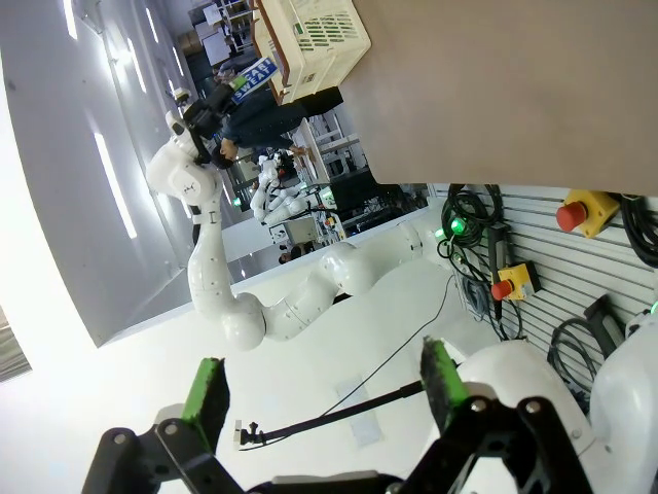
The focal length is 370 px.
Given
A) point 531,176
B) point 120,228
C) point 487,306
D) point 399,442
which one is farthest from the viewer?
point 120,228

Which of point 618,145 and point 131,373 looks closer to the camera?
point 618,145

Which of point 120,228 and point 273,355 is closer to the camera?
point 273,355

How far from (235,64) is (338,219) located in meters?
5.037

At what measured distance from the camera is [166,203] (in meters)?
4.582

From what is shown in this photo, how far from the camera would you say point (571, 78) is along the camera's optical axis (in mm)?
302

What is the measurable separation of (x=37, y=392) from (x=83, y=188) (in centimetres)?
167.9

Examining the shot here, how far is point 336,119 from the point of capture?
4428mm

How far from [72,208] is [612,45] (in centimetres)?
302.3

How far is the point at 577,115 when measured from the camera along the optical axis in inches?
12.62

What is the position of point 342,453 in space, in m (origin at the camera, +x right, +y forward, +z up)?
(0.102, 2.323, -1.379)

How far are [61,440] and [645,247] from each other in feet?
11.471

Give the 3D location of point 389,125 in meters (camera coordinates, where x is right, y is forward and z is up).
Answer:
(0.151, 0.868, 0.323)

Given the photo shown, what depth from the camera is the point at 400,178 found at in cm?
94.8

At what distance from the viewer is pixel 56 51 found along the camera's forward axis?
7.686 feet

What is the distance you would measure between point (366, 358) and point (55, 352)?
83.46 inches

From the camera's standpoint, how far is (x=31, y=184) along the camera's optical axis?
181.2cm

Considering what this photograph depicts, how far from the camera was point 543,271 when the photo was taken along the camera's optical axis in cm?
71.1

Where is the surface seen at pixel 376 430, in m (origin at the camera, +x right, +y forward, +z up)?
(0.332, 2.325, -1.200)

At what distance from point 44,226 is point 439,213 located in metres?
2.314

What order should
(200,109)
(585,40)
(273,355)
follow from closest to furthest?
(585,40) < (200,109) < (273,355)

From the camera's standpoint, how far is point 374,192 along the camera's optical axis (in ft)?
11.171

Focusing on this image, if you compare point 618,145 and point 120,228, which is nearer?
point 618,145
